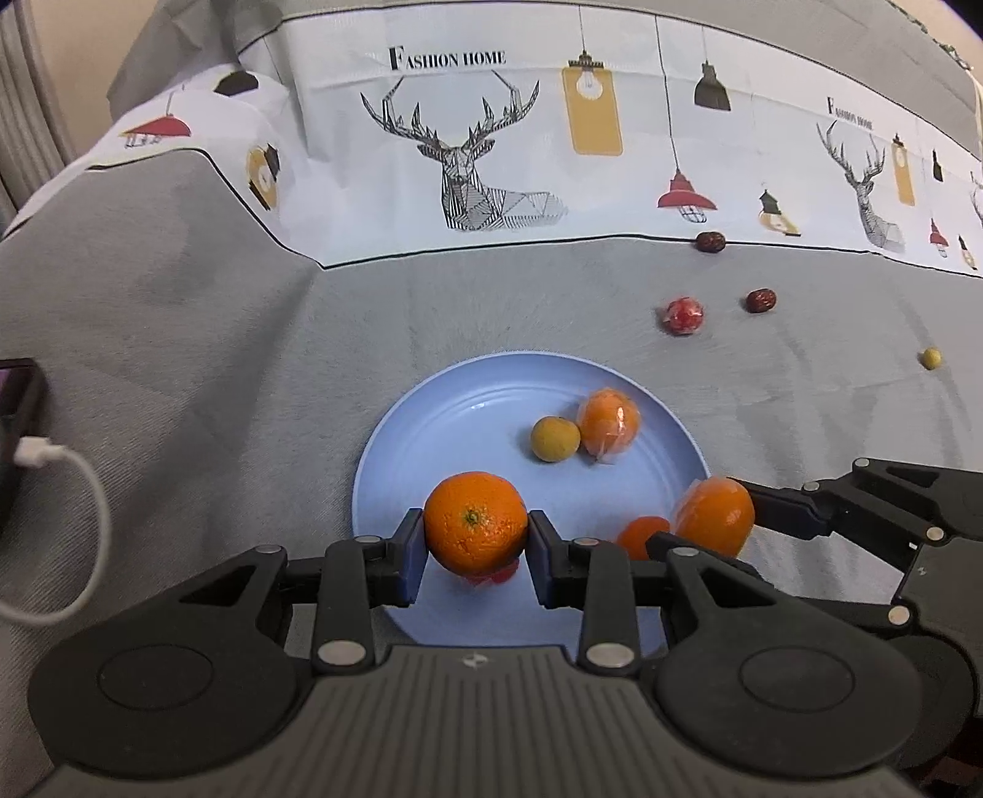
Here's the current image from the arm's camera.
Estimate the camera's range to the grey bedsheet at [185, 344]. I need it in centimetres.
It's roughly 19.4 cm from the lens.
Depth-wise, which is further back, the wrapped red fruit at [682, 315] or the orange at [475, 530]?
I'd go with the wrapped red fruit.
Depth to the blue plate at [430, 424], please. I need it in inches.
It's roughly 10.6 in from the lens.
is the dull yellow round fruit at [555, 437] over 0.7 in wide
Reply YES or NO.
YES
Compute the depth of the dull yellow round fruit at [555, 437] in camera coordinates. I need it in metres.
Depth: 0.257 m.
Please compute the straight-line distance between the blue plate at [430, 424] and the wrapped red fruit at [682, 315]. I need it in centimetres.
The distance is about 21.6 cm.
